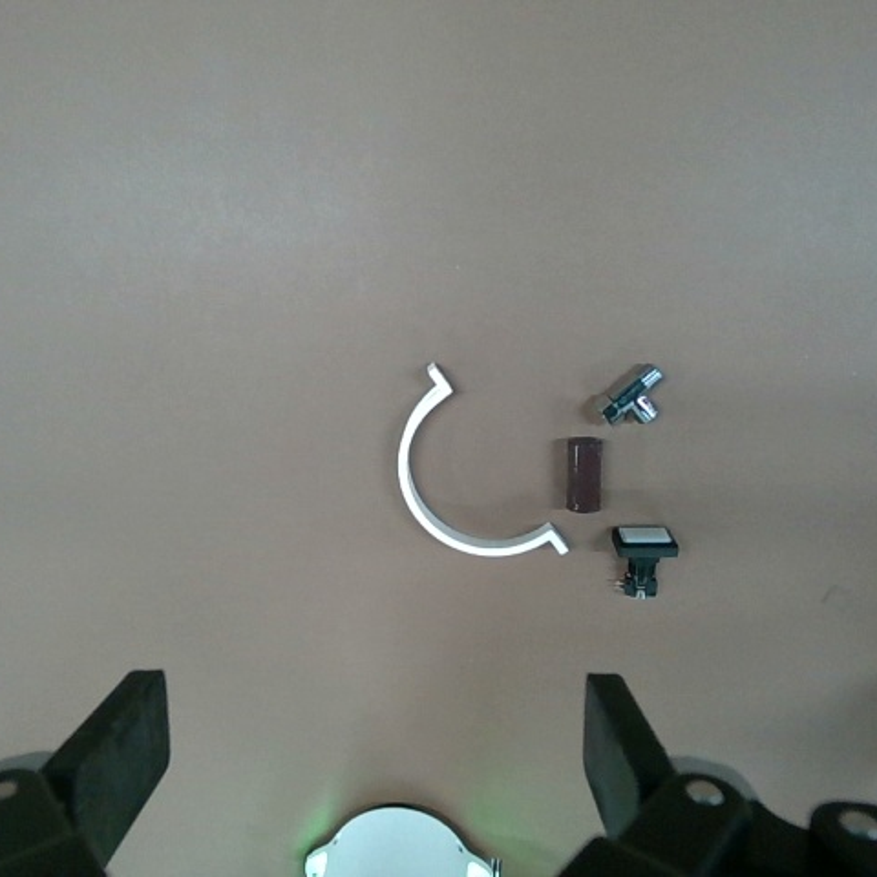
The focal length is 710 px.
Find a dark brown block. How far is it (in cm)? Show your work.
Position in the image: (585, 474)
Endpoints: (583, 437), (583, 512)
Apparent span = 512 − 437 = 75 px
True span ≈ 6.5 cm
Depth = focal length × true span / apparent span = 710 × 6.5 / 75 = 61.5 cm
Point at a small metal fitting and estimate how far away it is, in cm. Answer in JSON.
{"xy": [631, 391], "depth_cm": 58.8}
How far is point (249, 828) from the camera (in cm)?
72.4
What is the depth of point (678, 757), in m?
0.676
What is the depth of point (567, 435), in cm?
61.5
